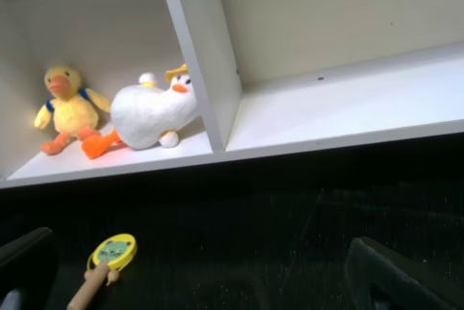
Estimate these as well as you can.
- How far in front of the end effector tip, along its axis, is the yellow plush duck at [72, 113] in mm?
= 348
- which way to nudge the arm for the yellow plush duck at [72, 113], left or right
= left
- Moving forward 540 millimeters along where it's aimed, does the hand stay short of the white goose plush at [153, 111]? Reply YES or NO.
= NO.
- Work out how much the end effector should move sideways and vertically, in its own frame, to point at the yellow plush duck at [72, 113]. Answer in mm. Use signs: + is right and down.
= [-204, 107]
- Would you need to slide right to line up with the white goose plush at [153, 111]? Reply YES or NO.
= NO.
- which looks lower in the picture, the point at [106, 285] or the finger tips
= The point at [106, 285].
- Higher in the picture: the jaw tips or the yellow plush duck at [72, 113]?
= The yellow plush duck at [72, 113].
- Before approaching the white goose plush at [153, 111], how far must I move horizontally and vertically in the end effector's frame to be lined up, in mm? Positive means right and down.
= [-64, 62]
